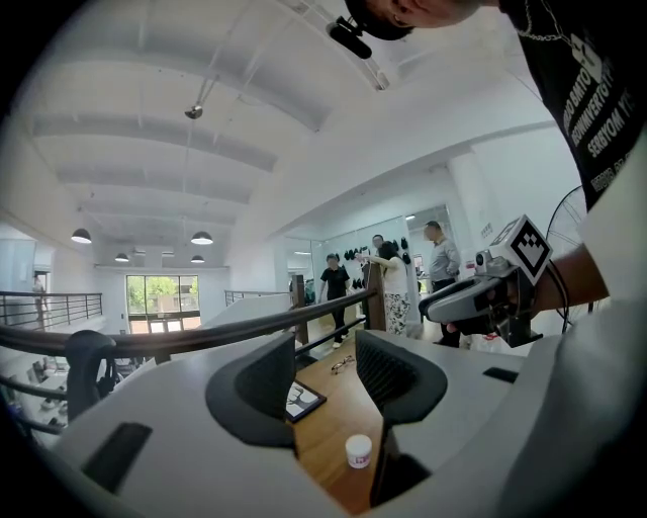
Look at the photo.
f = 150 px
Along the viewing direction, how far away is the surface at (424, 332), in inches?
91.7 inches

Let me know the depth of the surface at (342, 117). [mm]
1772 millimetres

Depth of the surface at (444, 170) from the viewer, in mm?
2494 millimetres

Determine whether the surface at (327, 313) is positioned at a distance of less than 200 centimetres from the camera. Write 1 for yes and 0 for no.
1

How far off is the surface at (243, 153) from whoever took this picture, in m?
2.525 metres

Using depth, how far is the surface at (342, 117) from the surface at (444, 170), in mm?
2398 millimetres

